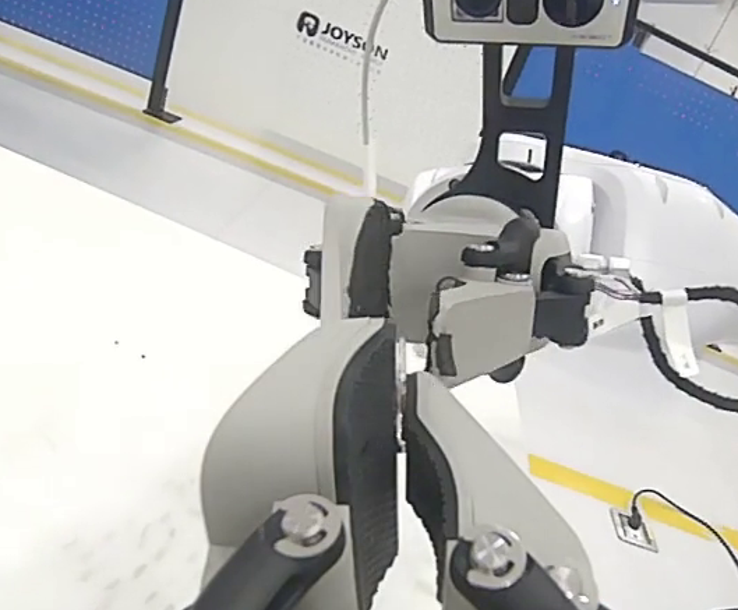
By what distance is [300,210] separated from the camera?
3006mm

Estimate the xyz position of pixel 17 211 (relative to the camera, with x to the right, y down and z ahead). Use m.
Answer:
(-0.287, -0.075, 0.568)

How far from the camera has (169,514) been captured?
0.35 metres

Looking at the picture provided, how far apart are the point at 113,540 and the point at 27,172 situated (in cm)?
43.3

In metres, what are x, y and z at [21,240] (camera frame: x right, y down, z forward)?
(-0.265, -0.048, 0.530)

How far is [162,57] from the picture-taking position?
3.20 m

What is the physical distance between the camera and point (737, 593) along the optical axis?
1691 mm

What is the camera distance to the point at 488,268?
0.20 metres

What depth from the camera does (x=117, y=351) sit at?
45.8cm

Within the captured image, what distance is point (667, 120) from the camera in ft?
10.16

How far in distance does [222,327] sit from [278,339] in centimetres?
4.5

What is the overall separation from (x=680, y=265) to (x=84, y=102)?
3230mm

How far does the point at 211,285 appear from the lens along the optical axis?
0.58 m

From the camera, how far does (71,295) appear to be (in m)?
0.49

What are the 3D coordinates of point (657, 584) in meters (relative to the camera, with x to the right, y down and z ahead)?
(0.753, 0.723, 1.619)
